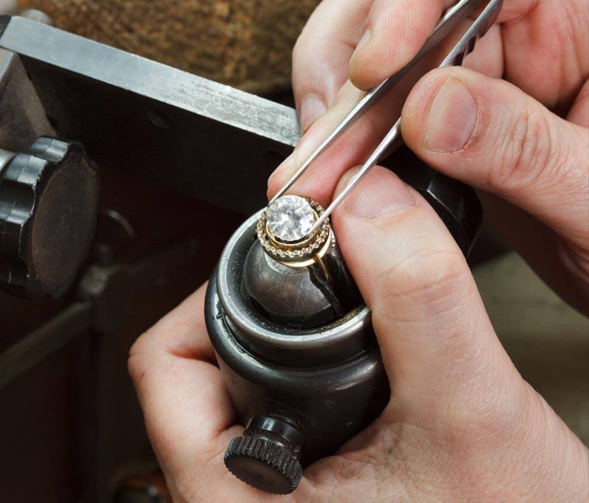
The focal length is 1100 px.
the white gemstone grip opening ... 0.4 in
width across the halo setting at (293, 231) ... 0.6 in
